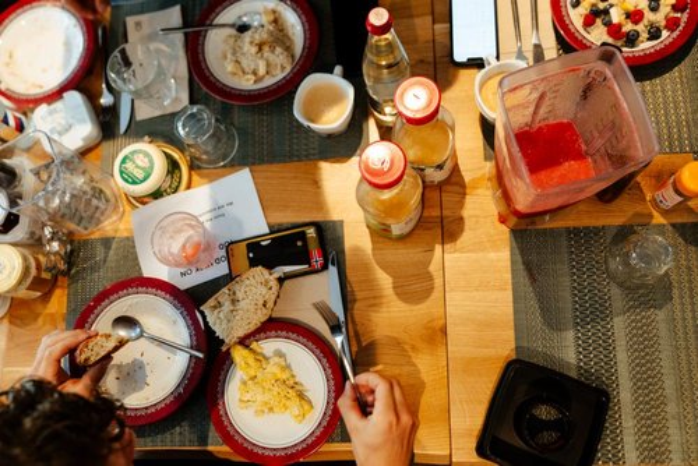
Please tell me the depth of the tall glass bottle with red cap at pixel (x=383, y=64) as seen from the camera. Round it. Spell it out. one hundred eleven centimetres
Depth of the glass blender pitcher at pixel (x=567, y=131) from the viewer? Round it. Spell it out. one hundred seven centimetres
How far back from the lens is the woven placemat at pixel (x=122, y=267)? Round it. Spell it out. one hundred twenty-two centimetres
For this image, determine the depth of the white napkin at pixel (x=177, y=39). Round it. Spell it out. one hundred twenty-six centimetres
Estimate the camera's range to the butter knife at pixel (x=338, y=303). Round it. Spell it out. one hundred thirteen centimetres
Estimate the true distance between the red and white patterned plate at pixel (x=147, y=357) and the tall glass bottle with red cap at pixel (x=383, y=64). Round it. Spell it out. fifty-five centimetres
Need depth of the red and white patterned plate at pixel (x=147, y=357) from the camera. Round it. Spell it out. one hundred sixteen centimetres
